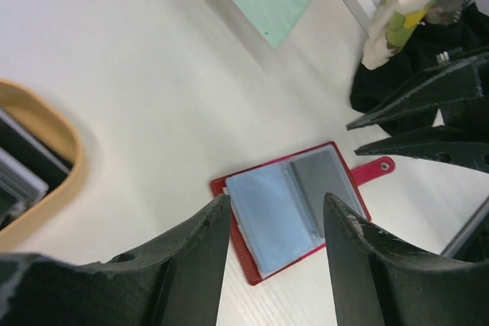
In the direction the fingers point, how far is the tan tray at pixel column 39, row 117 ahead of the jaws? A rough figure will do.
94 mm
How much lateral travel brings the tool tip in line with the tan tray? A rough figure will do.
left 188 mm
